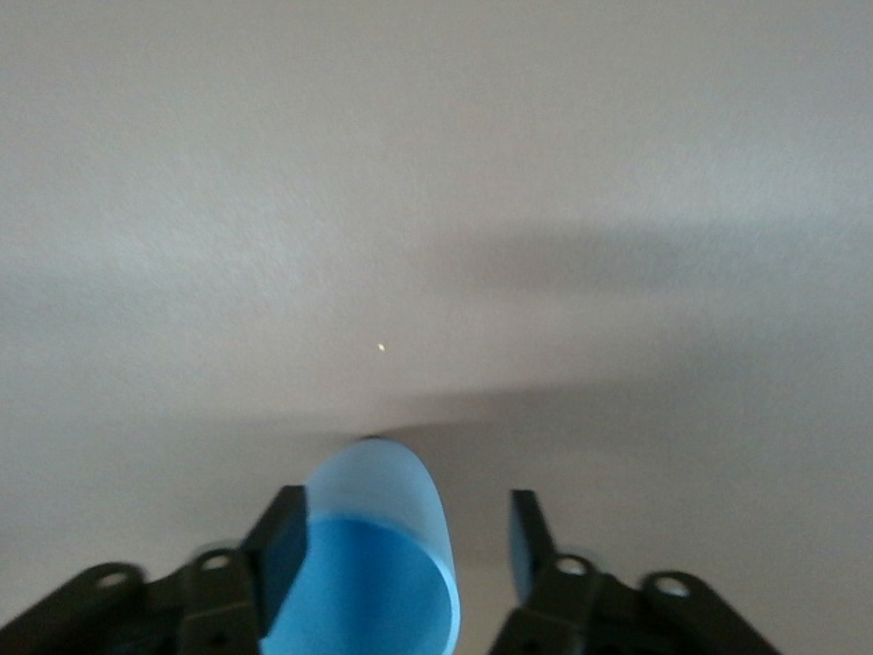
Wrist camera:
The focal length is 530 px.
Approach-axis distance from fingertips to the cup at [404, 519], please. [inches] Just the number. 0.9
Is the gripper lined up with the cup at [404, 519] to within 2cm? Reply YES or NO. YES
